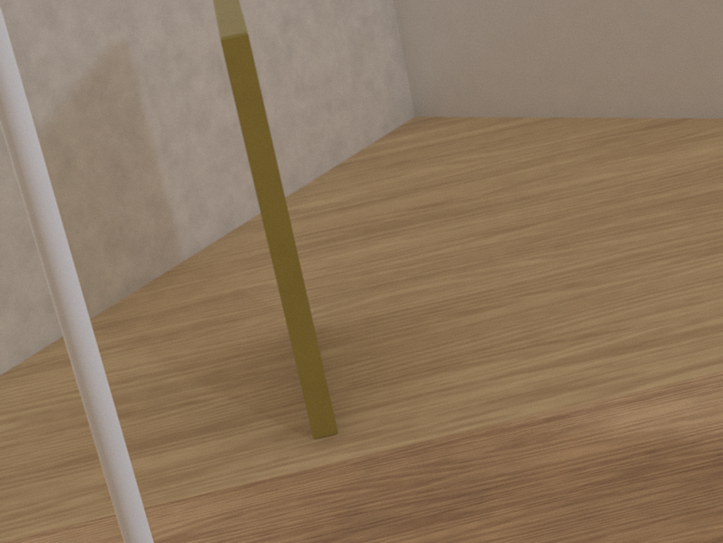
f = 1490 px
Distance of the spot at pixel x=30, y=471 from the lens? About 2.84 m from the camera.
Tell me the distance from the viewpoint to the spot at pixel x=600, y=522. 0.69 m.
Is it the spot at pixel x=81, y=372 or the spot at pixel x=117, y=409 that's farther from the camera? I'd go with the spot at pixel x=117, y=409.
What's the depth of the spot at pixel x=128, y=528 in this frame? I'd say 0.47 m.
